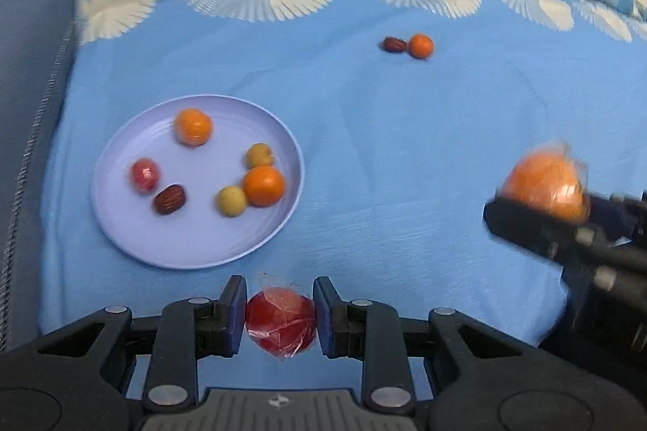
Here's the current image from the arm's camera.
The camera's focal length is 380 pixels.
Input: to bring the red fruit at pixel (280, 318) to the plate at pixel (195, 238), closer to camera or farther from camera?
Output: farther
Input: Suppose the fingers open to 0.09 meters. Is the plate at pixel (195, 238) narrow enough to slip between them?
Output: no
